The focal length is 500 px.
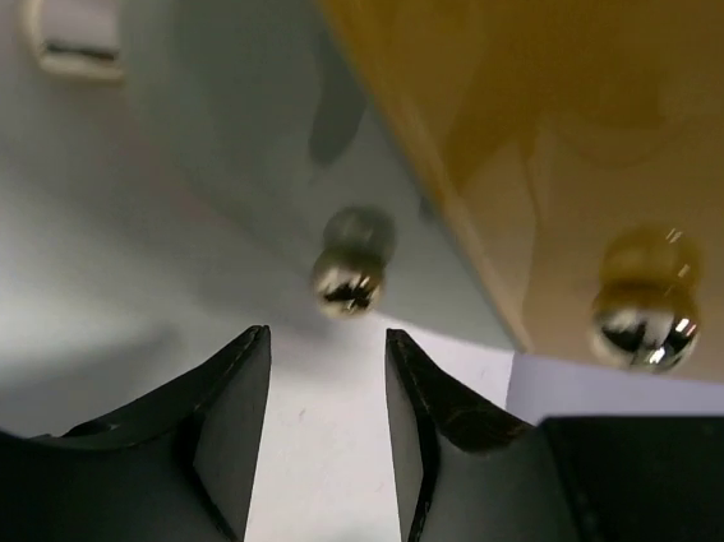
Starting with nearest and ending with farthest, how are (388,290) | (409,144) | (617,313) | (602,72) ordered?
(602,72) < (409,144) < (617,313) < (388,290)

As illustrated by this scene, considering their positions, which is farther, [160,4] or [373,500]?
[373,500]

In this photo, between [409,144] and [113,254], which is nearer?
[409,144]

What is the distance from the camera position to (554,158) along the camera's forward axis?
8.5 centimetres

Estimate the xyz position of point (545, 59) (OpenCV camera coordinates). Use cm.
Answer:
(2.4, -2.8, 6.8)

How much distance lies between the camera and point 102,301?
0.468 feet

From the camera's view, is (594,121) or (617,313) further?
(617,313)

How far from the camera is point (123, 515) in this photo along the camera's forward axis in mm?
55

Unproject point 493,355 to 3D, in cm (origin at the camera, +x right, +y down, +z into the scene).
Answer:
(15.4, 9.9, 59.1)

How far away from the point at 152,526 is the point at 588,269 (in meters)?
0.103

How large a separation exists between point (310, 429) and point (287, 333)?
5.8cm

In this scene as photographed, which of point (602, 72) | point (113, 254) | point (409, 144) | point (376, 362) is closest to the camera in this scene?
point (602, 72)

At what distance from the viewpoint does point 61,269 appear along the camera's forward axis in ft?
0.430

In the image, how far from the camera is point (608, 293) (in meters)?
0.117

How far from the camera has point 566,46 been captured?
2.57 inches

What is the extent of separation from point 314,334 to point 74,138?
0.142 metres

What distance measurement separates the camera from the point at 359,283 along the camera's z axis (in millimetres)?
144

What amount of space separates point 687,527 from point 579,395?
75.1 centimetres

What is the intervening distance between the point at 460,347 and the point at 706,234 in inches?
15.04

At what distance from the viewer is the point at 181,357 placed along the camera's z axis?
171mm

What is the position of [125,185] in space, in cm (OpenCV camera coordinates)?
(-7.0, -2.5, 14.6)

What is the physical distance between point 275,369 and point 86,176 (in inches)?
4.55

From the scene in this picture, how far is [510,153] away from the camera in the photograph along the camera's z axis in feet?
0.285
